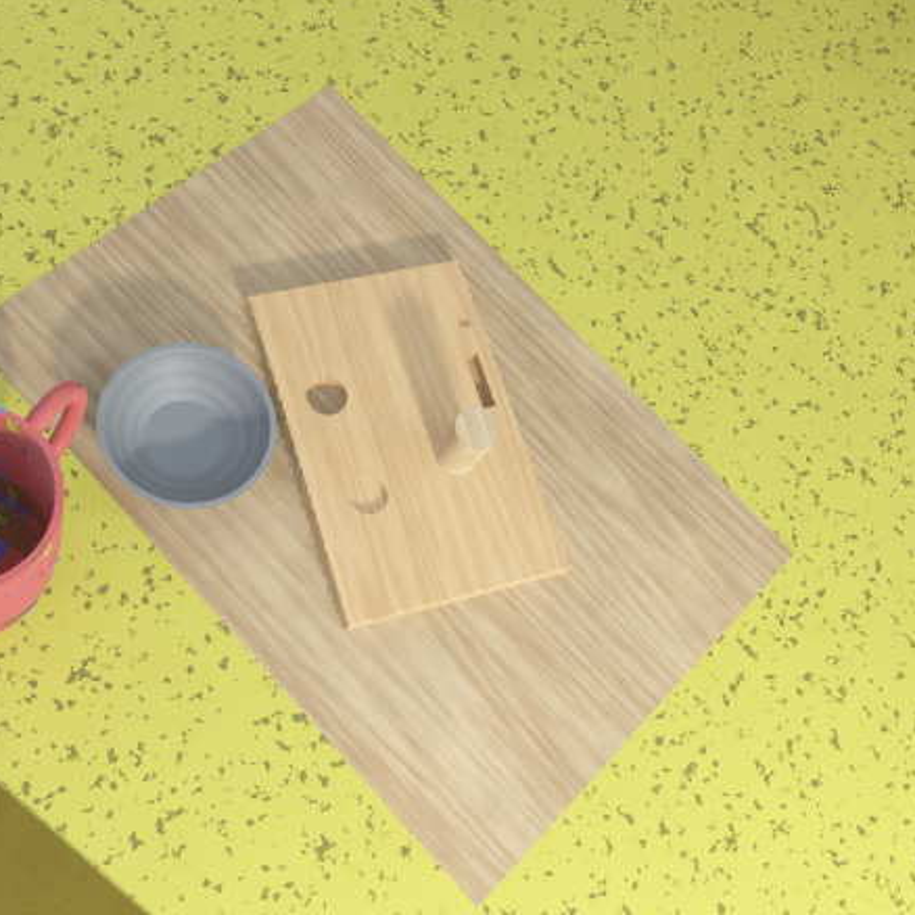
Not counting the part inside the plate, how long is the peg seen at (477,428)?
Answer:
3.8 centimetres.
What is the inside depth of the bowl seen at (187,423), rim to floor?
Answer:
2.0 centimetres.
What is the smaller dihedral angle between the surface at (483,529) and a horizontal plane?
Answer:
0 deg.
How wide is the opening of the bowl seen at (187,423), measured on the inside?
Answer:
8.4 centimetres.
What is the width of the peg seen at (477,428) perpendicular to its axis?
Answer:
2.3 centimetres.
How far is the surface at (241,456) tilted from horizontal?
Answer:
39 deg.
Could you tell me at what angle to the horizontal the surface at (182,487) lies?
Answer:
38 deg.
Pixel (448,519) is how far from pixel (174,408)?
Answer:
15.3 centimetres.
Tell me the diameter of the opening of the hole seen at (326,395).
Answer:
2.2 centimetres.
